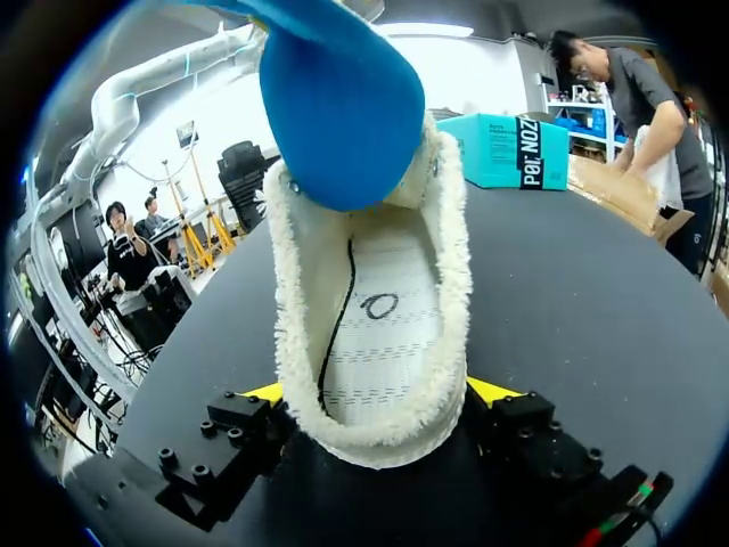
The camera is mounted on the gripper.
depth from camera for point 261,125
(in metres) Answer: Roughly 2.418 m
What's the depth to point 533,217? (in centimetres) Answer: Roughly 26.5 cm
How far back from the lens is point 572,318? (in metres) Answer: Roughly 0.124 m
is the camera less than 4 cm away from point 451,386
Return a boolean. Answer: False
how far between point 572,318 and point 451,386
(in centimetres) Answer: Roughly 12.7 cm
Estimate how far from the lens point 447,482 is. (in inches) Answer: Roughly 2.8 in
